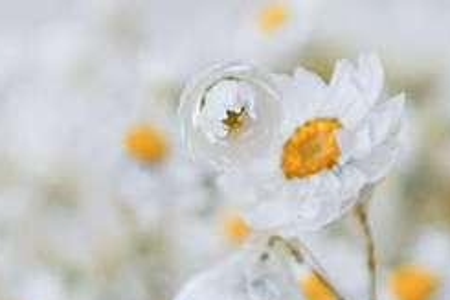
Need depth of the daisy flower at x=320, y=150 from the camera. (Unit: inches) ~9 in
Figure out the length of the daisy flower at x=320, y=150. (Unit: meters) ~0.02 m
